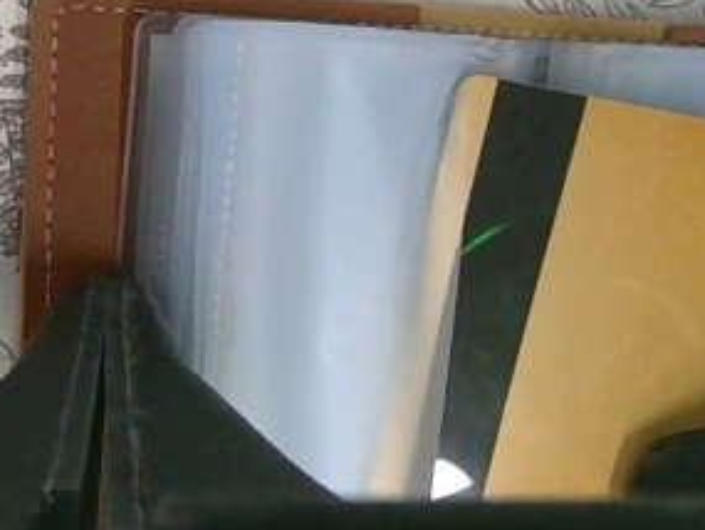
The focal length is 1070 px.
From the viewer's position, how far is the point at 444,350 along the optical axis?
16.7 cm

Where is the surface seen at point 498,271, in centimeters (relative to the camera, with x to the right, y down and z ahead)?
(2.0, 0.1, 16.5)

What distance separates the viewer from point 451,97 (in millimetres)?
158

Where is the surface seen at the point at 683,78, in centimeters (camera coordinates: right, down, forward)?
(4.9, -2.9, 17.5)

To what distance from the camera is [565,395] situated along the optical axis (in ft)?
0.560

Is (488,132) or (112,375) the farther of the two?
(488,132)

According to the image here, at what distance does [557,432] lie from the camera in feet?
0.564

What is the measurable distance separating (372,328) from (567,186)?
3.4cm

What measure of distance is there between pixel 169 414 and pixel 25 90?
6.4 centimetres

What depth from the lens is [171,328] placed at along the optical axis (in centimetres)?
15.2

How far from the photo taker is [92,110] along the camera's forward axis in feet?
0.470

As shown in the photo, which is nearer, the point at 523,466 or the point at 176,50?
the point at 176,50

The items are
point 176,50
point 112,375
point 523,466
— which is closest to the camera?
point 112,375

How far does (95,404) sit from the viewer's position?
98mm

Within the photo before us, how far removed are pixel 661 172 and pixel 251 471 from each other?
0.097 m

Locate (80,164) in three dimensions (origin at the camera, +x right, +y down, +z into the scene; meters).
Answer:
(-0.038, -0.014, 0.144)

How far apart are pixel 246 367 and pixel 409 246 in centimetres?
3.0

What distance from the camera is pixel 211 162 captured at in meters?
0.148

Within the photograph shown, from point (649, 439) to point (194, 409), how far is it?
96 millimetres

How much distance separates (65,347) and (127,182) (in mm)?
41

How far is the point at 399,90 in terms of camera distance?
0.507 ft

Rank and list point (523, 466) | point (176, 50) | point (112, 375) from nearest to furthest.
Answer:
point (112, 375)
point (176, 50)
point (523, 466)
